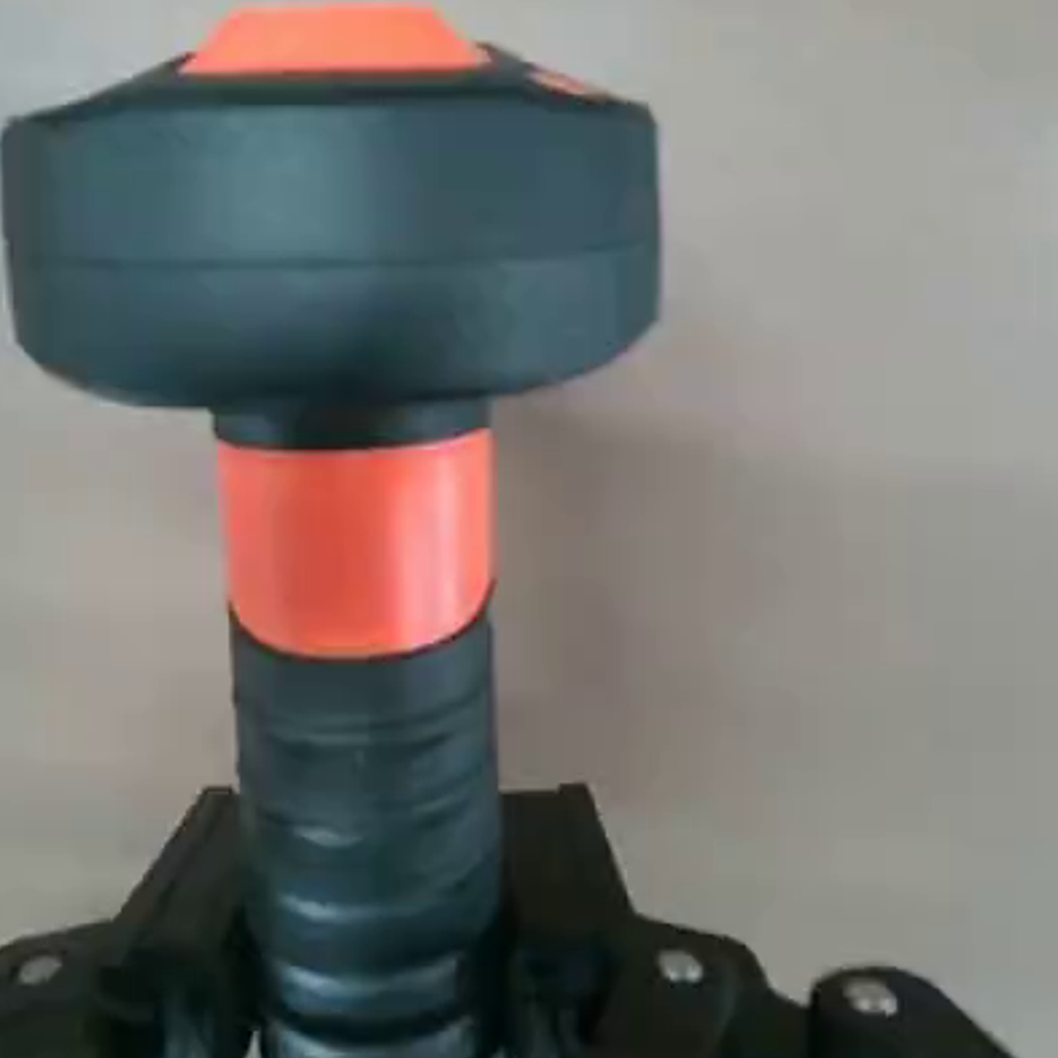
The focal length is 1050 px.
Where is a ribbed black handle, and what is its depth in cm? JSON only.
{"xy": [367, 755], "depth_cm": 9.8}
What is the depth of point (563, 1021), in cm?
10.5
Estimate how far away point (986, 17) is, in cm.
24.8
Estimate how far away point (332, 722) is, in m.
0.097
